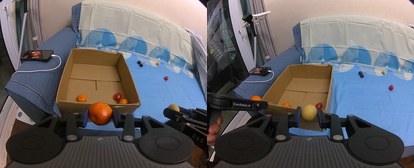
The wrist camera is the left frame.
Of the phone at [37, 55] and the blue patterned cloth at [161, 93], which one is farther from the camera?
The blue patterned cloth.
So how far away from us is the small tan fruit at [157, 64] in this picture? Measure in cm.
74.6 centimetres.
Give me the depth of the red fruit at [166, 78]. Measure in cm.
62.2 centimetres.
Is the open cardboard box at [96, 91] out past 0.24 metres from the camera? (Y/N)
Y.
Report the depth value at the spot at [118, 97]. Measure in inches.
16.2 inches.
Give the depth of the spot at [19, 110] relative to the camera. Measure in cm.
70.8 centimetres.
